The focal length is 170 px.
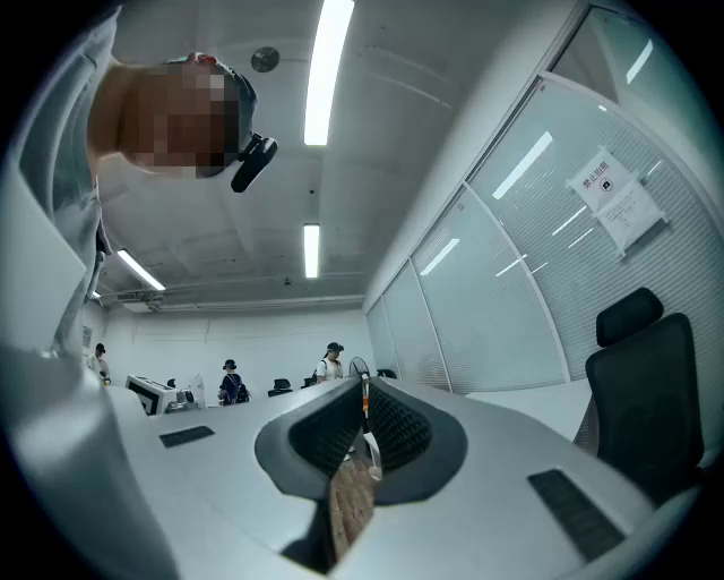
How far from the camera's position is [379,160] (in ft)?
7.24

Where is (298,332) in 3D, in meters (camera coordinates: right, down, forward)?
(-1.618, 0.992, 3.994)

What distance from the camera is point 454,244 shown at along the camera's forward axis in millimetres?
1538

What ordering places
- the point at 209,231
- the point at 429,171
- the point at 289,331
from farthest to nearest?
the point at 289,331
the point at 209,231
the point at 429,171

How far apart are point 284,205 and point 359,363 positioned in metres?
3.56

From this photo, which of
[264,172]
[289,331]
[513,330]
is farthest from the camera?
[289,331]

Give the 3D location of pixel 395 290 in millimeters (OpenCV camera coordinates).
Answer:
(521, -26, 2795)

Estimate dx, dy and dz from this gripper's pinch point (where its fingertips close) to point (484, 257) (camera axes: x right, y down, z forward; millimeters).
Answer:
(1000, -336, 1115)

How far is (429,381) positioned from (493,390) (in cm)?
96.6

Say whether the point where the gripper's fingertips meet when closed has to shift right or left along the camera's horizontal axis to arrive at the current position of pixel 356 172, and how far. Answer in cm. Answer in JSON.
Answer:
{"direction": "left", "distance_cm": 10.2}

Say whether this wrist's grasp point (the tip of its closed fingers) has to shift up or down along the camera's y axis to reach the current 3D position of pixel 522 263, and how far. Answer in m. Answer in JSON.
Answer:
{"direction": "up", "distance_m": 0.252}

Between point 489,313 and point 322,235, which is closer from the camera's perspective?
point 489,313

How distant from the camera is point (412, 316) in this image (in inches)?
91.74

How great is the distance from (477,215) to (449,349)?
132.4 centimetres

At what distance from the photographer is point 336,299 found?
402.9 cm

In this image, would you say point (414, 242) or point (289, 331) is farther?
point (289, 331)

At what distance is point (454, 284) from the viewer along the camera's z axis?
5.165 ft

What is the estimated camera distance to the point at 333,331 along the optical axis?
13.694ft

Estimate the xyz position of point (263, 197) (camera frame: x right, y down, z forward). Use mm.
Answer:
(-1771, -1660, 2524)

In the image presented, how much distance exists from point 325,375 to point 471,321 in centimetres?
217.0

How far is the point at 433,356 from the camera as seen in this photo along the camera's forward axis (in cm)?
189.8

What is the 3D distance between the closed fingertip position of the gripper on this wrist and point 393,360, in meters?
3.14

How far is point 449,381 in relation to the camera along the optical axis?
1.62 meters

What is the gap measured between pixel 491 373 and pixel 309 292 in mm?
4175

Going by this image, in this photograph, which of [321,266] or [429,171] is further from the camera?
[321,266]

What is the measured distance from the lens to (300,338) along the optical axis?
3.95 m

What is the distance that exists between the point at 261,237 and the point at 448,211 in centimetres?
349.5
